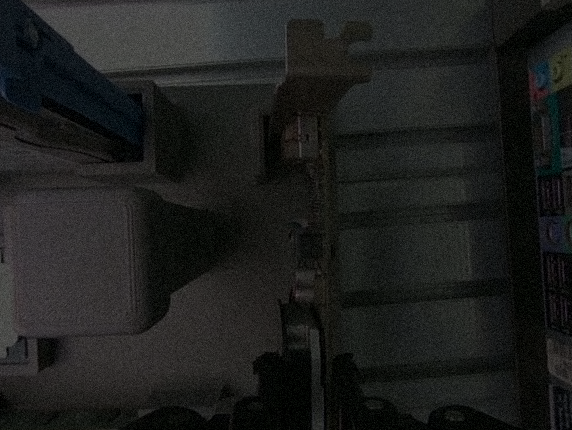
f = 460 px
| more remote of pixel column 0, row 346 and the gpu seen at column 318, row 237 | Pixel column 0, row 346 |
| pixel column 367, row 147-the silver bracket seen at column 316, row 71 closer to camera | The silver bracket seen at column 316, row 71 |
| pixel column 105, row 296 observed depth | 8.5 centimeters |
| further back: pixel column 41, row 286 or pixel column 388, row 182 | Pixel column 388, row 182 |
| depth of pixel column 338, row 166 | 23.4 centimeters |
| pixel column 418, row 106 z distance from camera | 23.3 centimeters |
